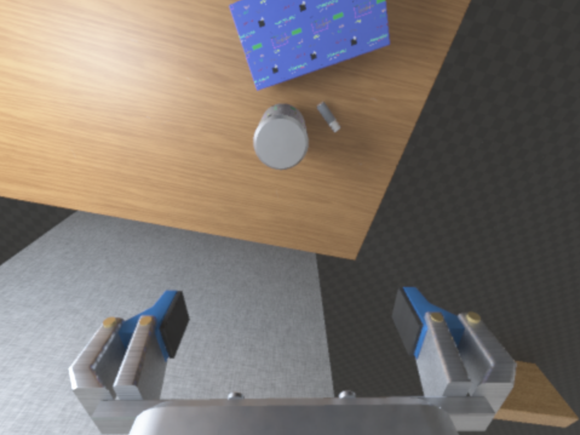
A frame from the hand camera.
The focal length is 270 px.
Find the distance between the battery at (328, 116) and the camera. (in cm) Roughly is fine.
43 centimetres

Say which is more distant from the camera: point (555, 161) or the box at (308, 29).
point (555, 161)

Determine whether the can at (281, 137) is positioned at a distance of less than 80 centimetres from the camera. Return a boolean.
true

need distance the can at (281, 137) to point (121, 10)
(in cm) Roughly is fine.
29 centimetres

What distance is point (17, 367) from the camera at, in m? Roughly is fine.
0.51 metres

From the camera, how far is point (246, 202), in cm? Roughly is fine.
53 centimetres

